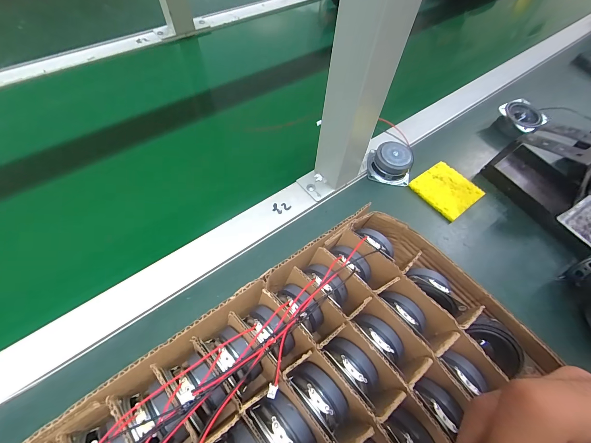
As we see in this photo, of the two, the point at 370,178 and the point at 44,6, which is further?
the point at 44,6

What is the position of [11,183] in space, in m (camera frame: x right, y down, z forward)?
(-0.355, -0.047, 0.328)

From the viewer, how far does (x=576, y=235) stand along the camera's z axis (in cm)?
28.2

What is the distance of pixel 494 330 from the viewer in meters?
0.197

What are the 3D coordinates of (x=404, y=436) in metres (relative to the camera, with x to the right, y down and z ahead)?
(0.069, 0.135, 0.164)

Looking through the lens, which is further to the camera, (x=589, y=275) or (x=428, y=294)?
(x=589, y=275)

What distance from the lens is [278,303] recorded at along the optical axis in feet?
0.634

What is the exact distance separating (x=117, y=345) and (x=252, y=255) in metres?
0.137

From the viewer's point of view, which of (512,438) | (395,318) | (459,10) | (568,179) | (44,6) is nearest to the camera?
(512,438)

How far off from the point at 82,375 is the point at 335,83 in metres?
0.330

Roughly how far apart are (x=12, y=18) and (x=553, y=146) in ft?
2.869

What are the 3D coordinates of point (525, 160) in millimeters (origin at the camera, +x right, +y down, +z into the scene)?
(304, -80, 346)

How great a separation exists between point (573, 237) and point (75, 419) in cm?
46.1

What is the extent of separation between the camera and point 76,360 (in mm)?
216

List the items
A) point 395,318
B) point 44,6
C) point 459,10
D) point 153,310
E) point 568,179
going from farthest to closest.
1. point 459,10
2. point 44,6
3. point 568,179
4. point 153,310
5. point 395,318

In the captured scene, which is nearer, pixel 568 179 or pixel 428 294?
pixel 428 294

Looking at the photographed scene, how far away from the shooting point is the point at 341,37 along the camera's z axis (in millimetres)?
209

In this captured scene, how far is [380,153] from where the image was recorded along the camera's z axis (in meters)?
0.315

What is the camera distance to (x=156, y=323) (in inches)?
9.38

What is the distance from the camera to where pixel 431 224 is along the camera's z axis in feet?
1.018

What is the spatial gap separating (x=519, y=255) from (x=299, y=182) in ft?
0.839

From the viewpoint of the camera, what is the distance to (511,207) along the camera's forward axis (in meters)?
0.316

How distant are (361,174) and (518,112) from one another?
254 millimetres
